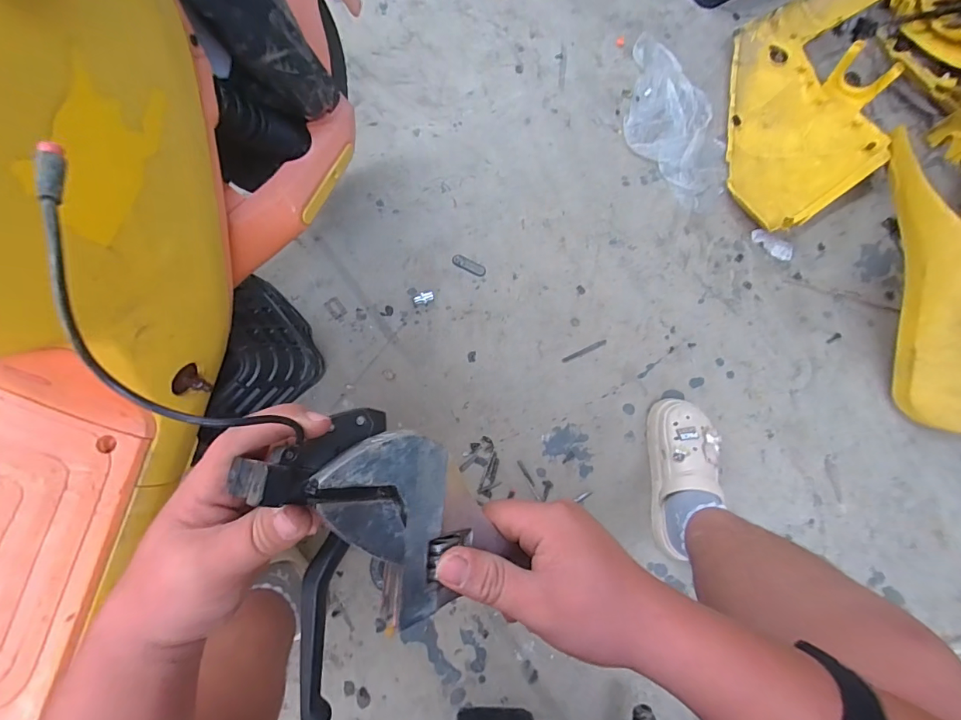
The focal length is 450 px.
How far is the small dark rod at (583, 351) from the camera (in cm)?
86.0
